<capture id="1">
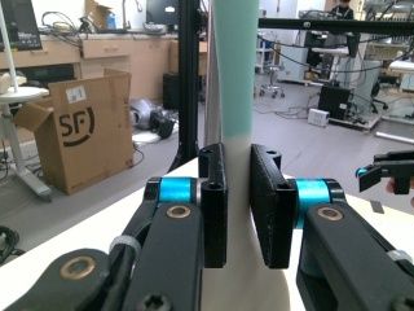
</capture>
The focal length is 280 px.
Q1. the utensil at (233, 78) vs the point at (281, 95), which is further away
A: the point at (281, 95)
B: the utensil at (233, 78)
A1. A: the point at (281, 95)

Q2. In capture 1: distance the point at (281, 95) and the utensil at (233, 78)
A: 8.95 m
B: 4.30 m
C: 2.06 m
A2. B: 4.30 m

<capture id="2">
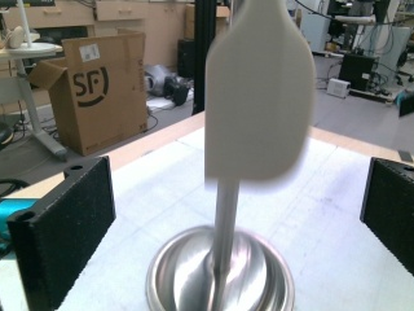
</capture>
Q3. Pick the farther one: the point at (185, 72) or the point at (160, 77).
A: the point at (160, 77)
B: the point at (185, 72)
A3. B: the point at (185, 72)

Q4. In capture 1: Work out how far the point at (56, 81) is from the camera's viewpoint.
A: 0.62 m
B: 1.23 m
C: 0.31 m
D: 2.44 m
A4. D: 2.44 m

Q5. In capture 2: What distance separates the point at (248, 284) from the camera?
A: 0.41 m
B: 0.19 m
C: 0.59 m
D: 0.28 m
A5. D: 0.28 m

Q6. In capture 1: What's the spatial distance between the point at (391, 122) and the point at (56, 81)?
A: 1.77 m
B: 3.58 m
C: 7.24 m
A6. B: 3.58 m

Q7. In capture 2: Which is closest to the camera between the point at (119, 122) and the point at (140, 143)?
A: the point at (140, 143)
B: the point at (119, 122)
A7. A: the point at (140, 143)

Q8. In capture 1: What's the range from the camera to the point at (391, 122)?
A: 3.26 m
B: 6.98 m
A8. A: 3.26 m

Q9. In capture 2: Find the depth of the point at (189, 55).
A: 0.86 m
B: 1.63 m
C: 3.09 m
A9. C: 3.09 m

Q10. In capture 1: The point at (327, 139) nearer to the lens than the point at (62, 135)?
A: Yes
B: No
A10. B: No

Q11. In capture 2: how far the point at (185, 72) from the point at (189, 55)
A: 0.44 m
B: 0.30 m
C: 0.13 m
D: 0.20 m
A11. D: 0.20 m

